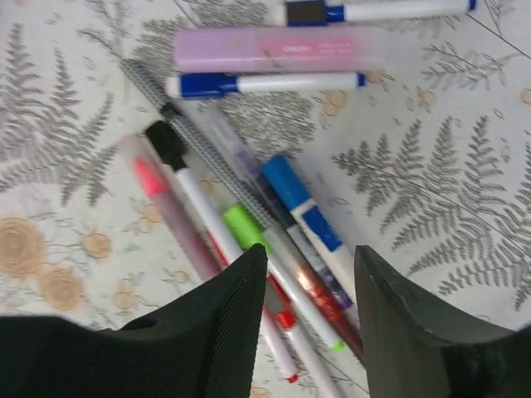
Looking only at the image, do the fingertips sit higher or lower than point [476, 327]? Higher.
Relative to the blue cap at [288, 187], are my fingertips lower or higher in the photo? Lower.
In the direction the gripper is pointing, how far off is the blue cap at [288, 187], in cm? ~6.6 centimeters.
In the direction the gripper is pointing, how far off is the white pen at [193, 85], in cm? ~11.1 centimeters.
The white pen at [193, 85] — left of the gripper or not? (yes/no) Yes.
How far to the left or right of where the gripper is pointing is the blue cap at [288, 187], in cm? 1.3 centimeters to the left.
